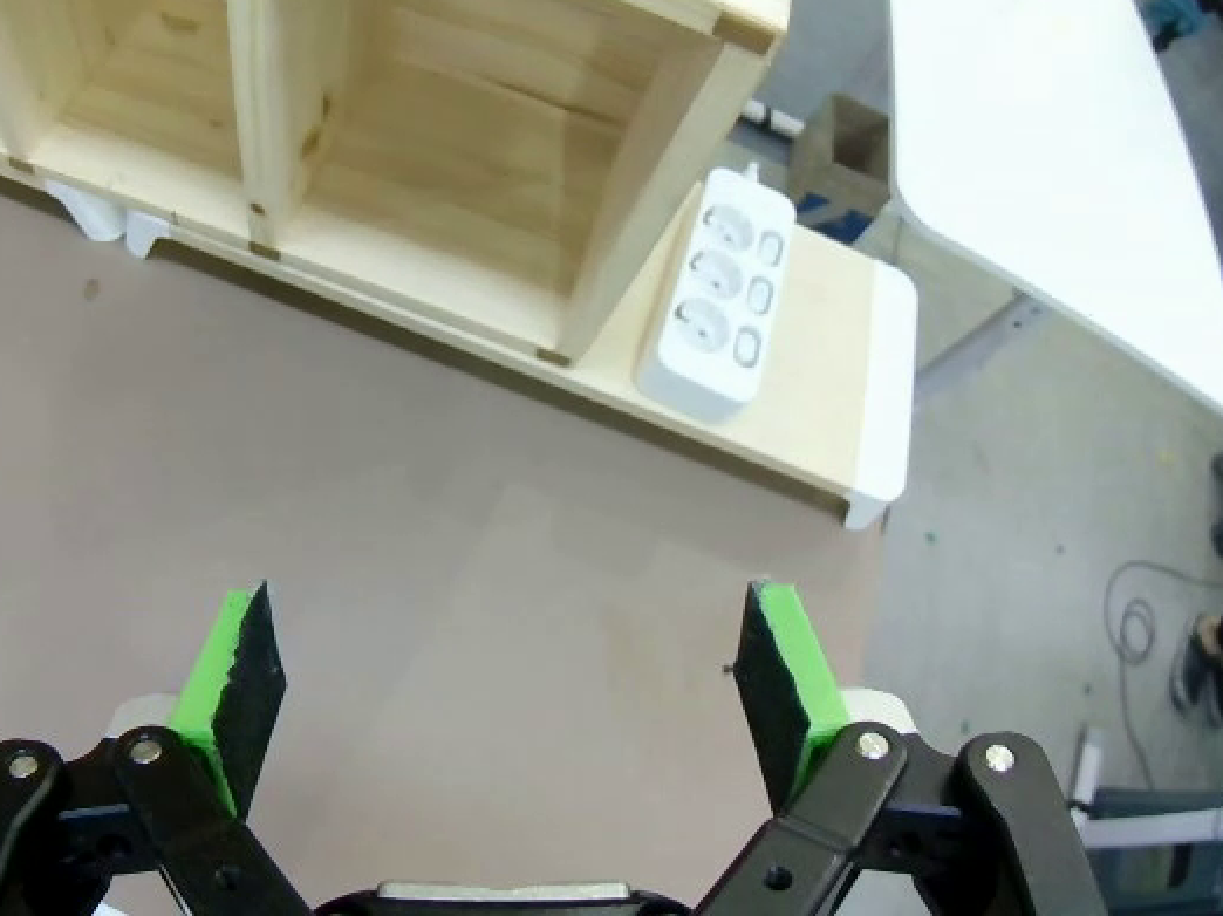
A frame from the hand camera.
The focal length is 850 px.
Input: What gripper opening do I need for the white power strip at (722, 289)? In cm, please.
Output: 7.1
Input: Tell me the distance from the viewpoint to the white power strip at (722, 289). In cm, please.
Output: 52.9
